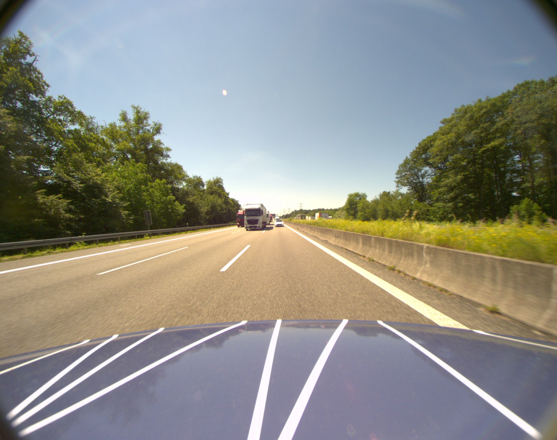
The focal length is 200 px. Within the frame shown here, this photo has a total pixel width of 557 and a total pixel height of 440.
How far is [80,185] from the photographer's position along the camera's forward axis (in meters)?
19.5

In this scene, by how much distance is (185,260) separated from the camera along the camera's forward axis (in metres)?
8.41

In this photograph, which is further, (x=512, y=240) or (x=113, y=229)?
(x=113, y=229)

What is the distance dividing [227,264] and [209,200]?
179ft

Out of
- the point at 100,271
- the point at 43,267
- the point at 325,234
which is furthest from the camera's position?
the point at 325,234

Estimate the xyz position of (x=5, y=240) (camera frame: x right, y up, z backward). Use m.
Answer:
(-18.21, -1.19, -13.01)

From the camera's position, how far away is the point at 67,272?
685 centimetres

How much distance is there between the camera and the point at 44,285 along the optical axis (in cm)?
547

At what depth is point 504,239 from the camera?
431 centimetres

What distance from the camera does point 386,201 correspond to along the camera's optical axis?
50628 millimetres

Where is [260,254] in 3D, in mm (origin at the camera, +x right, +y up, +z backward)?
(-913, -1560, -9381)

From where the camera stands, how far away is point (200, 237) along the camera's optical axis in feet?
66.4

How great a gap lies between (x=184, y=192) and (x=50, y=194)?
28.2m

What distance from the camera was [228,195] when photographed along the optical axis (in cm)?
7451

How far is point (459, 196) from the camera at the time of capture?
43.0 metres

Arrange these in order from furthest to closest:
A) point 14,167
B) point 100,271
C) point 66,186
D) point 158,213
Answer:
point 158,213, point 66,186, point 14,167, point 100,271

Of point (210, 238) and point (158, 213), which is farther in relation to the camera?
point (158, 213)

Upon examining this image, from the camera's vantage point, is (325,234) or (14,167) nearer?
(325,234)

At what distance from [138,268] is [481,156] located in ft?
179

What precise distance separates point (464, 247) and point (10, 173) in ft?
85.0

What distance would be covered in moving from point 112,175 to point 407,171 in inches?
3287

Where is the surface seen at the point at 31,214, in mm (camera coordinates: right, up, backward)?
(-18565, 557, -14635)

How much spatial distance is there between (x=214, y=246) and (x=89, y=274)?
6.68 meters
